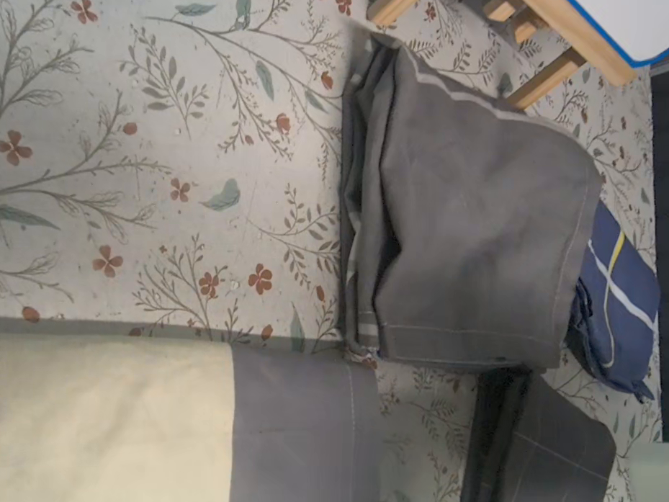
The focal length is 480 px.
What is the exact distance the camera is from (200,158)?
253 millimetres

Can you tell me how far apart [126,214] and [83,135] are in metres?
0.04

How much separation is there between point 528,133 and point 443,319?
168 millimetres

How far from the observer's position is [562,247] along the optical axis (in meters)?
0.48

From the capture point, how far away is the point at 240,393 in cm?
23.1

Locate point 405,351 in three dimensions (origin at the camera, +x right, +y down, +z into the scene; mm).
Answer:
(42, 62, 336)

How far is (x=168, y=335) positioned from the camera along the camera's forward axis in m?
0.23

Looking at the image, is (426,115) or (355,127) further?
(426,115)

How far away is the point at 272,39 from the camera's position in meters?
0.30

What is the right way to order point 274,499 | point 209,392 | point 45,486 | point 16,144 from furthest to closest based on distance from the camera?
point 274,499 > point 209,392 > point 16,144 > point 45,486

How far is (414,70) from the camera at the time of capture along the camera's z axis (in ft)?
1.15

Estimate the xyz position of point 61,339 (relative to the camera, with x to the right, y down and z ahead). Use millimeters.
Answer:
(-111, 34, 177)

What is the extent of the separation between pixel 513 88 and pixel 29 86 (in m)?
0.45

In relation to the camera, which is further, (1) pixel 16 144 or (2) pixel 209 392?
(2) pixel 209 392

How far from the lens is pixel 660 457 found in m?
0.22

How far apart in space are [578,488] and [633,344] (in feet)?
0.61

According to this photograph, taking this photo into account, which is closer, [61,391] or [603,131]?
[61,391]

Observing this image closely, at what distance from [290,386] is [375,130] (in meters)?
0.15

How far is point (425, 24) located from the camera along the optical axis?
42.6 centimetres

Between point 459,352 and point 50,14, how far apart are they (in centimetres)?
33.1

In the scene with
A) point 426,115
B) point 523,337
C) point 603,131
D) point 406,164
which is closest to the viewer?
point 406,164

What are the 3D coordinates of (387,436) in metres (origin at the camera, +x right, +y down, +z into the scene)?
(0.032, 0.116, 0.335)

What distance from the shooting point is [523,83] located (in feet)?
1.76
